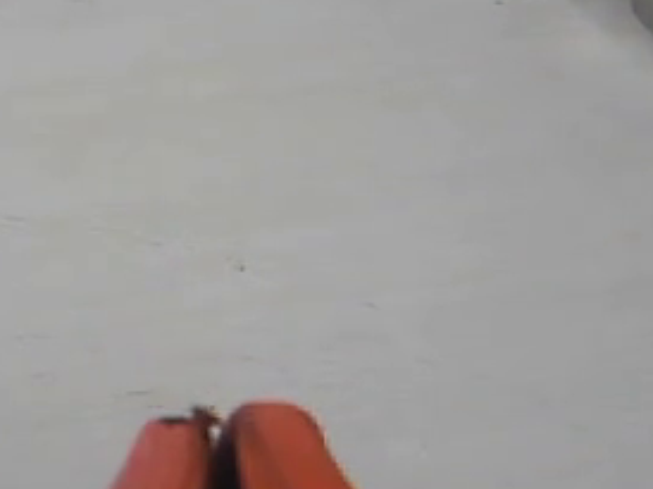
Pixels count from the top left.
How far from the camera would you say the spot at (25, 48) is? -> 53.9 centimeters
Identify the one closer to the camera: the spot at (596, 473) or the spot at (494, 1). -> the spot at (596, 473)
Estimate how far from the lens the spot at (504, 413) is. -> 35.4 centimeters
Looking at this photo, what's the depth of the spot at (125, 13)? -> 56.1 centimeters
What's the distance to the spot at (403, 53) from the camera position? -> 51.7 centimeters
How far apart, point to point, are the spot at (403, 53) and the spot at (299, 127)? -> 7.1 centimeters
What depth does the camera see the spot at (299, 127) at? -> 47.6 centimeters
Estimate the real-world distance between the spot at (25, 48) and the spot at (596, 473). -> 33.4 centimeters
